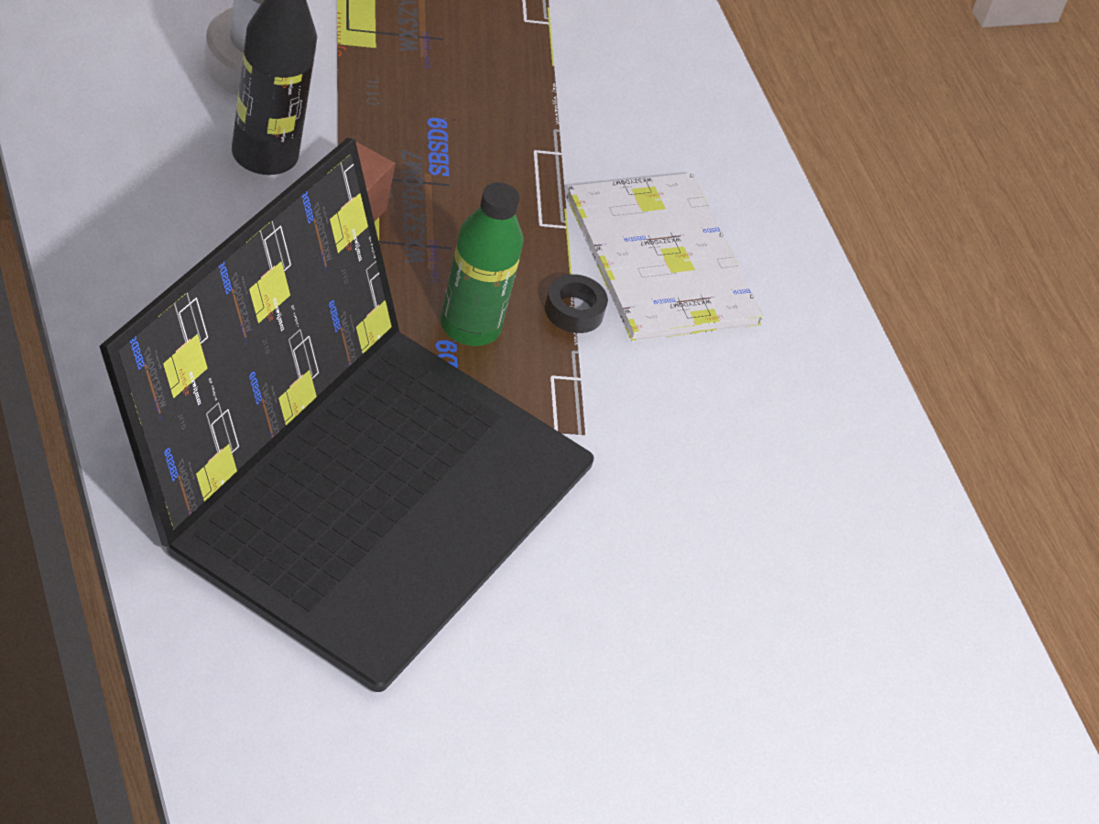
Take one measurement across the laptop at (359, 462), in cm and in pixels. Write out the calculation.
Physical size ≈ 33.1 cm
Endpoints: (194, 266), (471, 596)
Apparent size = √((471 − 194)² + (596 − 266)²) = 431 px
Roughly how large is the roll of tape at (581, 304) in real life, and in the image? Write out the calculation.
Physical size ≈ 5.1 cm
Endpoints: (547, 296), (604, 310)
Apparent size = √((604 − 547)² + (310 − 296)²) = 59 px
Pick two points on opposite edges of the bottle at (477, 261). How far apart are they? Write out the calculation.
Physical size ≈ 5.2 cm
Endpoints: (454, 256), (515, 271)
Apparent size = √((515 − 454)² + (271 − 256)²) = 63 px
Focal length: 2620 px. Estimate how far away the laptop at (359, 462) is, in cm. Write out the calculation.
Depth = focal length × physical size ÷ apparent size = 2620 × 33.1 ÷ 431 = 201.2 cm
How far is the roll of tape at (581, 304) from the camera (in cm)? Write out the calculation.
Depth = focal length × physical size ÷ apparent size = 2620 × 5.1 ÷ 59 = 226.5 cm
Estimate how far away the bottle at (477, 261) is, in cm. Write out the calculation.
Depth = focal length × physical size ÷ apparent size = 2620 × 5.2 ÷ 63 = 216.3 cm
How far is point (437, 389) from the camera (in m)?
2.155
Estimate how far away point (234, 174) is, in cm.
229.5
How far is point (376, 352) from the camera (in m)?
2.170
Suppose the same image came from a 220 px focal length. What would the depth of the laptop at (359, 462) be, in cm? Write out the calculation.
Depth = focal length × physical size ÷ apparent size = 220 × 33.1 ÷ 431 = 16.9 cm
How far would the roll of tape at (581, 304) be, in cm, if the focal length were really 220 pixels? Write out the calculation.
Depth = focal length × physical size ÷ apparent size = 220 × 5.1 ÷ 59 = 19.0 cm
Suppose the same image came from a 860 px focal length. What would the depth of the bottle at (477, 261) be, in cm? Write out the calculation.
Depth = focal length × physical size ÷ apparent size = 860 × 5.2 ÷ 63 = 71.0 cm
